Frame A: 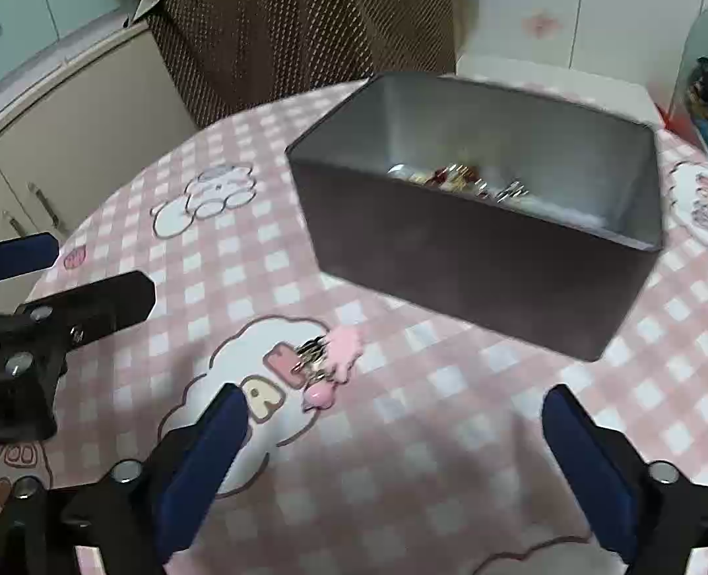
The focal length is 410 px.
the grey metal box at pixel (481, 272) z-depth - 5.6 in
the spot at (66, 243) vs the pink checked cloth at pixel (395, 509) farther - the spot at (66, 243)
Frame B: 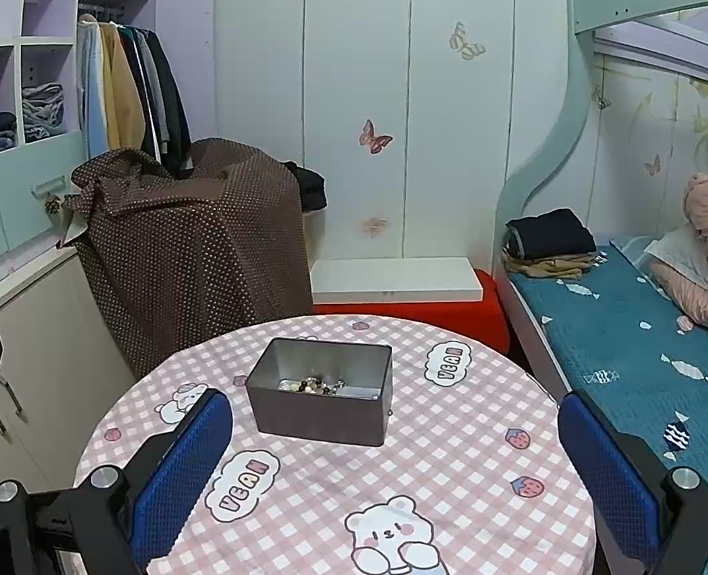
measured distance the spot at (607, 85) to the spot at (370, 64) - 37.5 in
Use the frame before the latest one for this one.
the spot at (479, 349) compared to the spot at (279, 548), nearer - the spot at (279, 548)
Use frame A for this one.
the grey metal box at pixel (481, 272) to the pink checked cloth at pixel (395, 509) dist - 3.6 in
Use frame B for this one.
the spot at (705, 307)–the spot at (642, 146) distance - 31.4 in
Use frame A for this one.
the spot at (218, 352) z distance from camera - 7.1 in
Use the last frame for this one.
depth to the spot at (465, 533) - 11.6 in
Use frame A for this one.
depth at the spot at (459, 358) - 6.3 in
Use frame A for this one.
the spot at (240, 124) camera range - 12.7 in
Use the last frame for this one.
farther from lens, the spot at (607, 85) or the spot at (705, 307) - the spot at (607, 85)
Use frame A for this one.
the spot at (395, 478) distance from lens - 5.3 in
